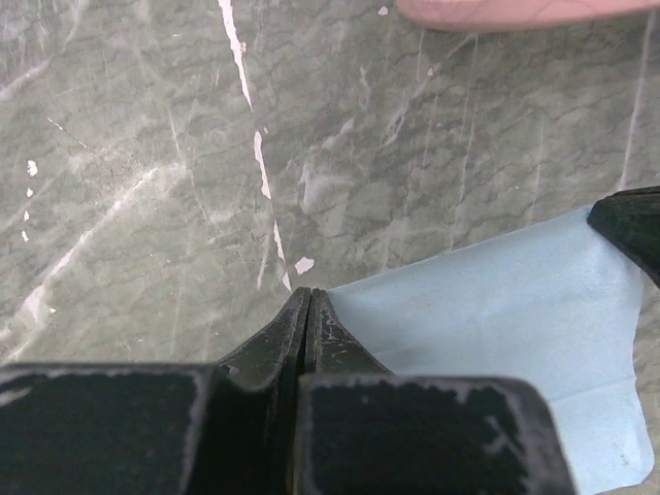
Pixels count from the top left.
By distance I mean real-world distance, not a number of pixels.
The point at [43, 217] is how far from the point at [557, 78]? Answer in a sentence. -> Measured point to point, the point at [557, 78] and the point at [43, 217] are 24.4 cm apart.
Distance, the point at [521, 213] to the point at [36, 310]? Answer in a sentence. -> The distance separating the point at [521, 213] and the point at [36, 310] is roughly 22.5 cm.
distance from camera to the point at [557, 78]? Answer in a sentence. -> Seen from the camera, the point at [557, 78] lies at a depth of 18.6 cm.
At what distance from the camera does the point at [521, 213] appear? Answer in a sentence. -> The distance between the lens and the point at [521, 213] is 18.6 cm.
What depth would a depth sensor at the camera report for the point at [202, 22]? Answer in a sentence. -> The depth of the point at [202, 22] is 18.1 cm.
What's the z-distance of the point at [183, 270] from the camera? Answer in a sentence. -> The camera sees the point at [183, 270] at a depth of 18.1 cm.
What is the direct line distance between the point at [183, 270] and the point at [183, 354]? Answer in a sentence. -> A straight line from the point at [183, 270] to the point at [183, 354] would be 3.8 cm long.
